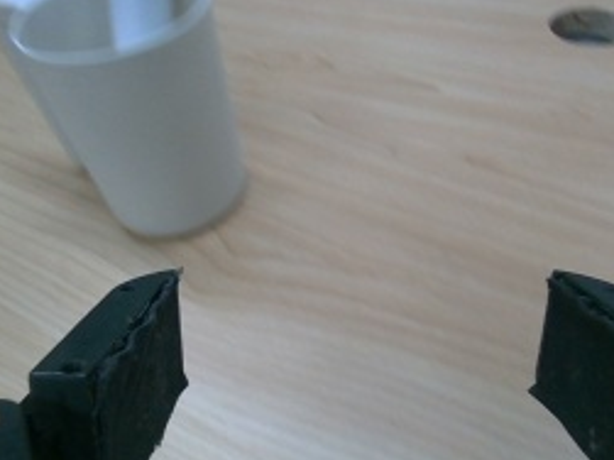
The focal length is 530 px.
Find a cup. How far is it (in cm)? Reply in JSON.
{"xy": [130, 99], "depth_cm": 19.6}
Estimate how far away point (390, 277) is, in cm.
23.0
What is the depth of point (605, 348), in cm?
8.2
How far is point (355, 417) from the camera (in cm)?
19.2
